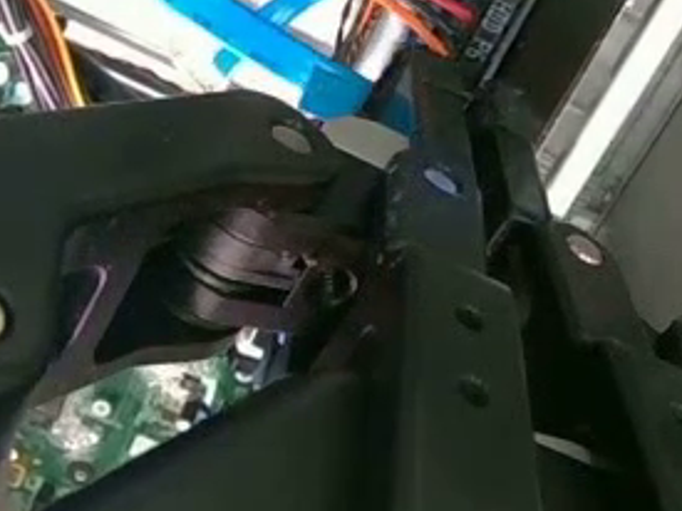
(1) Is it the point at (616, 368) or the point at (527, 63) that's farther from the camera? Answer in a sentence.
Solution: I'd go with the point at (527, 63).
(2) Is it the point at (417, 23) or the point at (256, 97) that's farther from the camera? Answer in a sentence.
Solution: I'd go with the point at (417, 23).
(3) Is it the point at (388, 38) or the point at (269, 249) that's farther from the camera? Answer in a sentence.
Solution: I'd go with the point at (388, 38).
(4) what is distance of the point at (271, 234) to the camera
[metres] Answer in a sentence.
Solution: The camera is 0.111 metres from the point at (271, 234).
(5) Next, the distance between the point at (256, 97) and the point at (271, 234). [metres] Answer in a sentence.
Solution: They're about 0.017 metres apart.
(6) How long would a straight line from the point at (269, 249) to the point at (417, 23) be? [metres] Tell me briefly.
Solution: About 0.061 metres apart.
